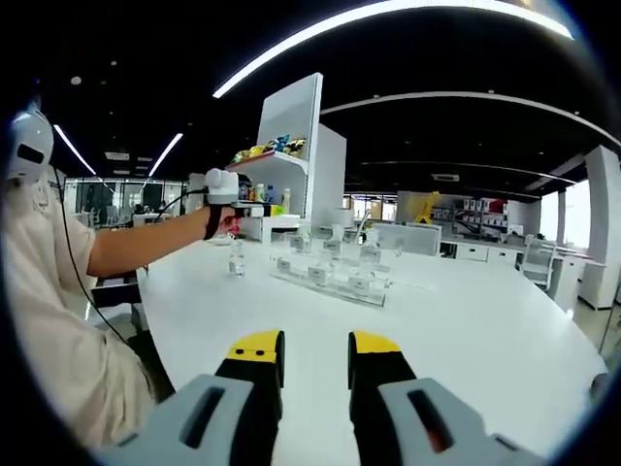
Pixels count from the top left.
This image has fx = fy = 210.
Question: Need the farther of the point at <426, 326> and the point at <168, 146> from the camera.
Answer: point at <168, 146>

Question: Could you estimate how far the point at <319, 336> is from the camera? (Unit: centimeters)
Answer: 28.4

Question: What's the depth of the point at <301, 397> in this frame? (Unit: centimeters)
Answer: 15.9

